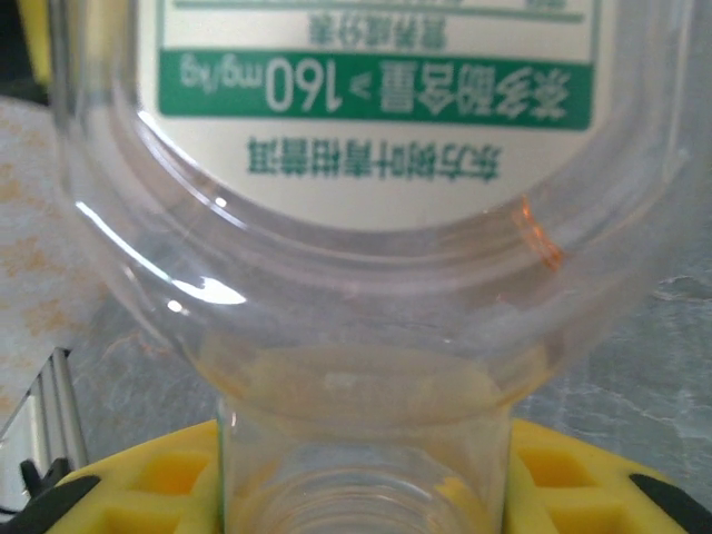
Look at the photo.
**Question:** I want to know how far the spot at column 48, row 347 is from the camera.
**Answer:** From where the picture was taken, the spot at column 48, row 347 is about 61.5 centimetres away.

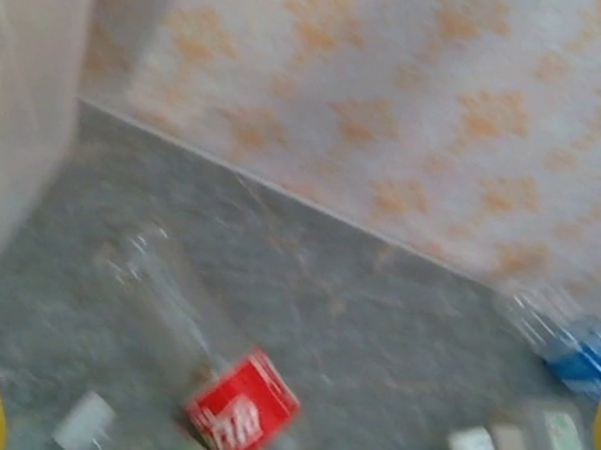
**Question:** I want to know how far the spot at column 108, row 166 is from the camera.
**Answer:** From where the picture was taken, the spot at column 108, row 166 is about 45.9 centimetres away.

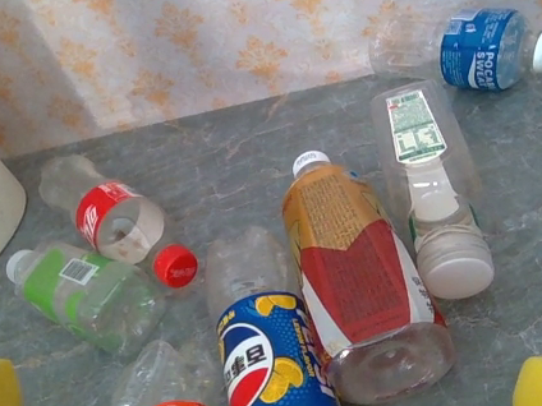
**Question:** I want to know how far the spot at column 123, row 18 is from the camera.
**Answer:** From where the picture was taken, the spot at column 123, row 18 is about 53.3 centimetres away.

